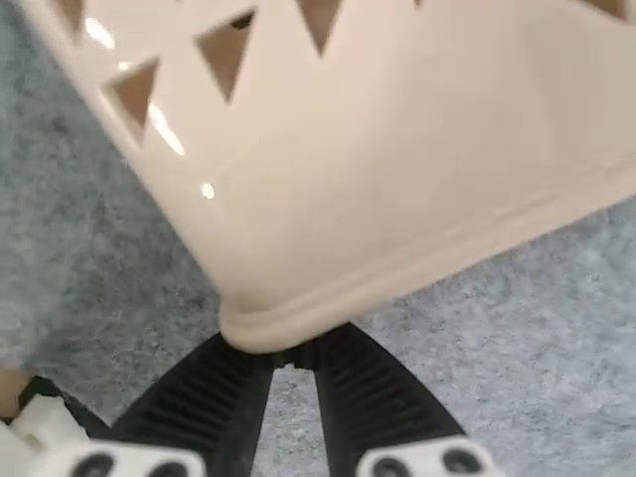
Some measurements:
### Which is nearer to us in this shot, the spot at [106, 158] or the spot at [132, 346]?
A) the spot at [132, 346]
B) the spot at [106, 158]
B

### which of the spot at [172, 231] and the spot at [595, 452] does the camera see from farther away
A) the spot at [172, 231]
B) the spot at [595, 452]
B

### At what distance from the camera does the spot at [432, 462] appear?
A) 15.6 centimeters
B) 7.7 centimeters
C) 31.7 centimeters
B

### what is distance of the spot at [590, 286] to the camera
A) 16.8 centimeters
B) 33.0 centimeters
A

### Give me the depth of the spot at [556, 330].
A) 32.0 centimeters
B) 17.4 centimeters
B

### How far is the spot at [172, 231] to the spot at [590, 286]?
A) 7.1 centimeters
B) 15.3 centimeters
B

